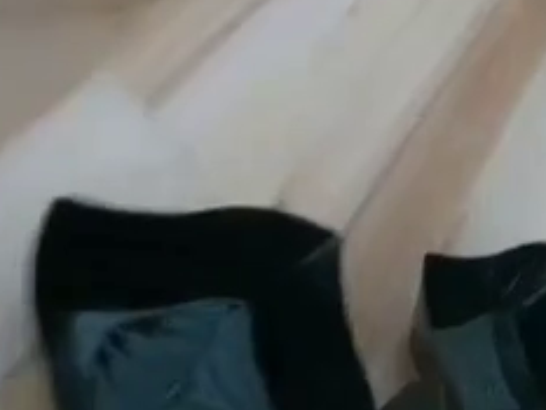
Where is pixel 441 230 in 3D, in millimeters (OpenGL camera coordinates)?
(70, -10, -308)

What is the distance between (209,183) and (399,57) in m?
0.121

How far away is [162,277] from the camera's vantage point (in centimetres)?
23.0

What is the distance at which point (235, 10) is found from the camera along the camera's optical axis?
31.5cm

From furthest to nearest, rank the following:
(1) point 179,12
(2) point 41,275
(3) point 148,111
(1) point 179,12 > (3) point 148,111 > (2) point 41,275

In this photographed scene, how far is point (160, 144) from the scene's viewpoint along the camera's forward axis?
0.272 meters

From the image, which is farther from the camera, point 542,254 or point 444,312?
point 542,254

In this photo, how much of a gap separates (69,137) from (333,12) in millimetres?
135

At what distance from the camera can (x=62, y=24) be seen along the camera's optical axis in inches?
10.96

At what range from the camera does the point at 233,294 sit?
0.804ft

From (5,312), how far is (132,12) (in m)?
0.121

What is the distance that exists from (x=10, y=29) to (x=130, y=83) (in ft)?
0.125

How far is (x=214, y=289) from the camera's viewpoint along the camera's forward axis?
0.241m

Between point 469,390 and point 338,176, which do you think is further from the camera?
point 338,176

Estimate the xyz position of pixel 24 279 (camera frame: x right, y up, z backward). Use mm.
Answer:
(-68, -22, -232)

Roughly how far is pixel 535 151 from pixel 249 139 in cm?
15.2

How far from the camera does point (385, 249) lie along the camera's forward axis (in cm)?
29.1

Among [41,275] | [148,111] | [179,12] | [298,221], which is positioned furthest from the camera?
[179,12]

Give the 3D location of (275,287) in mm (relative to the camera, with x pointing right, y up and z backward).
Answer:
(1, -26, -243)

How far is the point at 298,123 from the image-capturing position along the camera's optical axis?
0.991 feet

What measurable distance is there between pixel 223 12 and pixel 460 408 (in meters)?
0.176

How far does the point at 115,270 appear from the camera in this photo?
220mm
